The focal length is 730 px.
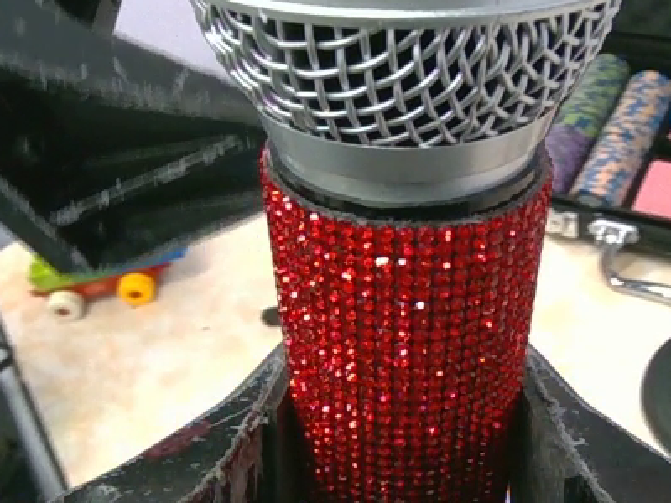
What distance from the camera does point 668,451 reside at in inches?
16.24

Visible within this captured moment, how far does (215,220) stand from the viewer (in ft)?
0.610

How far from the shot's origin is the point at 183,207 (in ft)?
0.613

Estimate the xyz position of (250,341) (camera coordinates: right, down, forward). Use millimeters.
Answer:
(-63, 69, 573)

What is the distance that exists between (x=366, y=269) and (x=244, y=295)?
531 millimetres

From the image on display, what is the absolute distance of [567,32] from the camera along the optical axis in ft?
0.225

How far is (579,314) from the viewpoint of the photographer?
502mm

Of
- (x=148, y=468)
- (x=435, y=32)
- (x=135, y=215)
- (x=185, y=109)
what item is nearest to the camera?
(x=435, y=32)

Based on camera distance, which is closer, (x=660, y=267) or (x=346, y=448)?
(x=346, y=448)

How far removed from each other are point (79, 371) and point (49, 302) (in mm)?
69

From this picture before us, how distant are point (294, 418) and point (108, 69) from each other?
79 mm

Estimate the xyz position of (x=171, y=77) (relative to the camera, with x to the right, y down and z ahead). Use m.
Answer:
(-0.033, -0.035, 0.153)

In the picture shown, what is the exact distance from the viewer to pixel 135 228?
187 mm

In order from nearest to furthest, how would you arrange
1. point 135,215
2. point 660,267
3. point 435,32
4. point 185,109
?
point 435,32
point 185,109
point 135,215
point 660,267

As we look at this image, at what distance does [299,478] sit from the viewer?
0.082 meters

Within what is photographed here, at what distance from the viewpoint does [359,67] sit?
6.6 cm

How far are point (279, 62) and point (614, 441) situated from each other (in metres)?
0.059

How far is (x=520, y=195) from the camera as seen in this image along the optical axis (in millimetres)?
85

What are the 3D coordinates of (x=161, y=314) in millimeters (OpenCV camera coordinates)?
(-140, 52, 620)

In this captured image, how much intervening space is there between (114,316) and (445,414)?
57.2cm

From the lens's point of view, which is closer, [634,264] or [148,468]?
[148,468]
